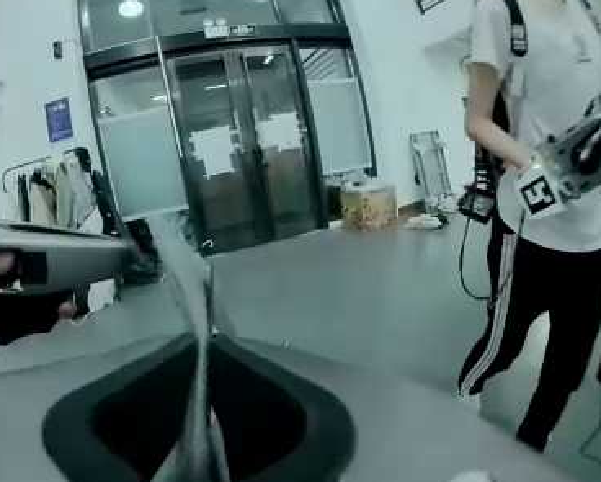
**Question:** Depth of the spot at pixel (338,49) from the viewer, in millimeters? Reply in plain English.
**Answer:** The estimated depth of the spot at pixel (338,49) from the camera is 2947 millimeters.

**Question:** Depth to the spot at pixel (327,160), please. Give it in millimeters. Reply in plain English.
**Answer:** The estimated depth of the spot at pixel (327,160) from the camera is 3202 millimeters.

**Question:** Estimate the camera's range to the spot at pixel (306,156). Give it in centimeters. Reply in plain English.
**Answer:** The camera is separated from the spot at pixel (306,156) by 304.1 centimeters.

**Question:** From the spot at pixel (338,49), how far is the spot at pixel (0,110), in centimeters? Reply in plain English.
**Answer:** Taking depth into account, the spot at pixel (338,49) and the spot at pixel (0,110) are 431.2 centimeters apart.

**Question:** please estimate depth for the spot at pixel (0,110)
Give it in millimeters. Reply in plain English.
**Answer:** The distance between the lens and the spot at pixel (0,110) is 1084 millimeters.

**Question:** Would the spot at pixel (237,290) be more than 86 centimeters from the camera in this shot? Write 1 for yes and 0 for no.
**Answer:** 1

